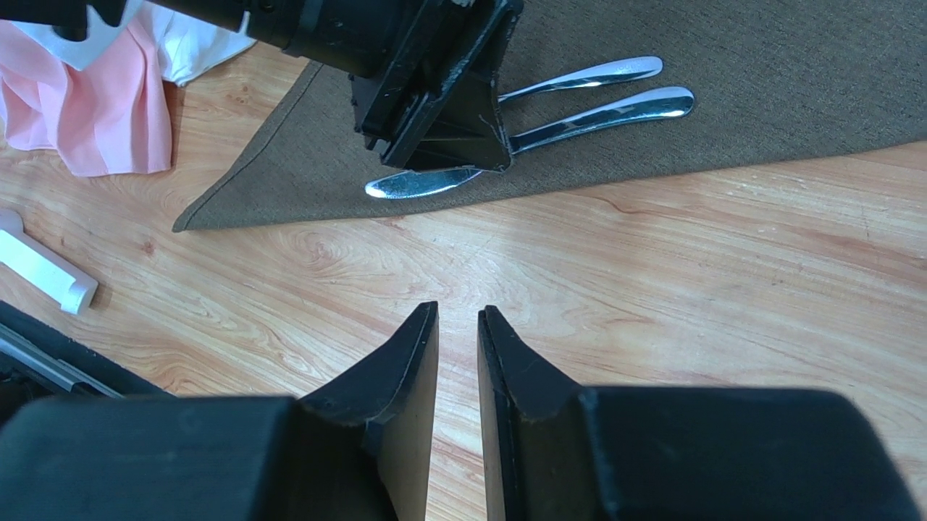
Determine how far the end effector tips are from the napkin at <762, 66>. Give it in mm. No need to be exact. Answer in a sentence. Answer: The distance separating the napkin at <762, 66> from the fingertips is 243 mm.
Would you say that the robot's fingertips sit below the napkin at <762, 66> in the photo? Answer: Yes.
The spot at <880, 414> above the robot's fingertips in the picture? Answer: No.
